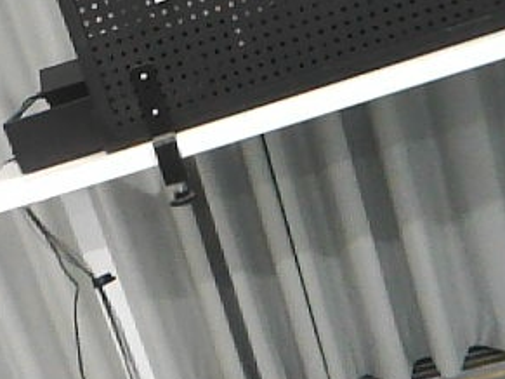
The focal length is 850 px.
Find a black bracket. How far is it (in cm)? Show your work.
Position in the image: (143, 75)
Edge pixels: (141, 67), (184, 204)
Span in pixels = √((184 - 141)² + (204 - 67)²) = 144 px
True span ≈ 17.8 cm
Depth = focal length · true span / span in pixels = 850 · 17.8 / 144 = 105.1 cm
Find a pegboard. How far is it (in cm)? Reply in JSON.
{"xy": [235, 35], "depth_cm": 104.4}
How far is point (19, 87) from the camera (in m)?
1.811
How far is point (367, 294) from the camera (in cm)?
186.5
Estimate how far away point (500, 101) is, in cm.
172.8
